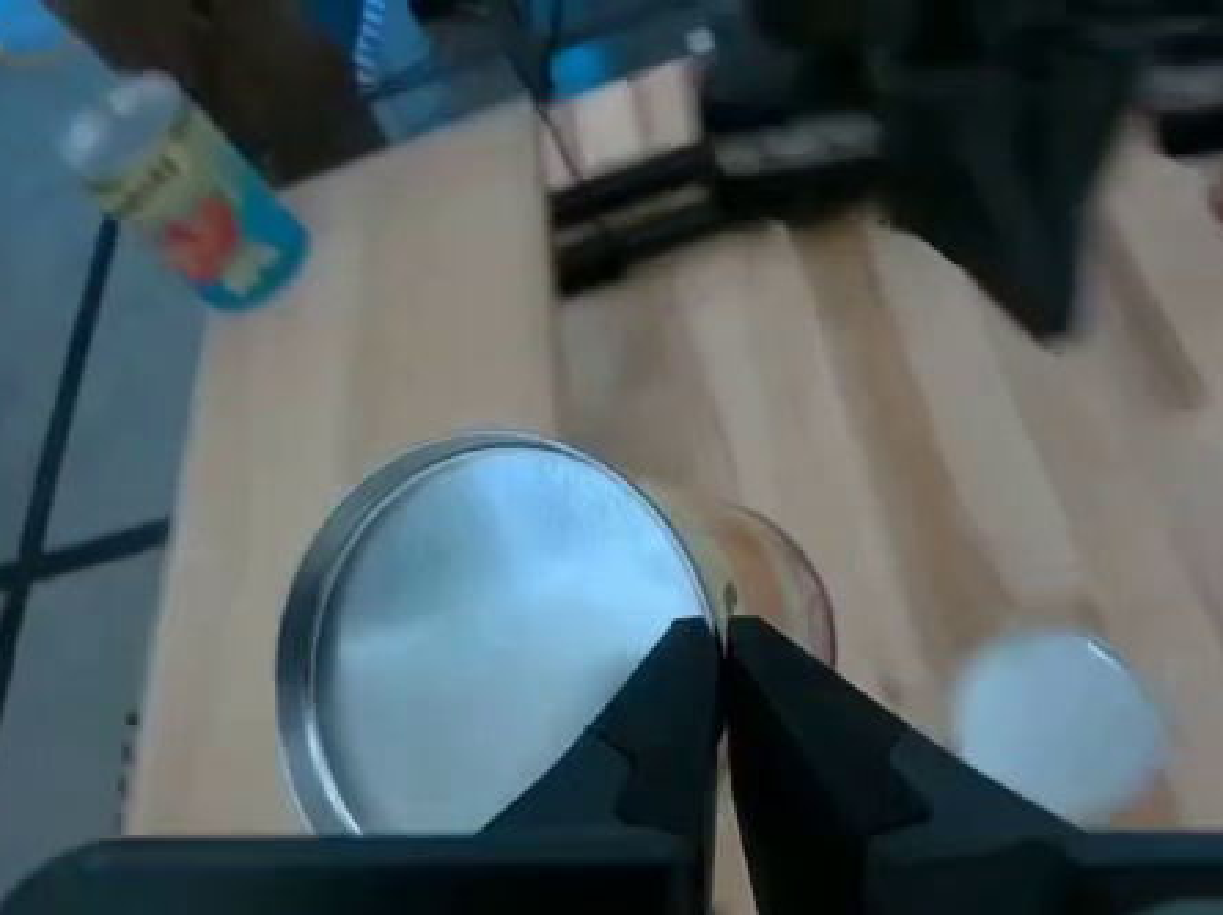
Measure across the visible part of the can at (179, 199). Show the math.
True span: about 5.8 cm
Opposite edges: (141, 234), (235, 150)
Span in pixels = sqrt((235 - 141)^2 + (234 - 150)^2) = 126 px
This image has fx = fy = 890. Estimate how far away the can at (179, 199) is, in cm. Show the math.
Distance = focal length * true span / span in pixels = 890 * 5.8 / 126 = 41.0 cm
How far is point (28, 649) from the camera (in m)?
1.759
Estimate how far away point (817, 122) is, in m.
0.275
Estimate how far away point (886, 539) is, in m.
0.455
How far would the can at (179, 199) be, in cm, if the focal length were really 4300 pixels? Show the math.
Distance = focal length * true span / span in pixels = 4300 * 5.8 / 126 = 197.9 cm
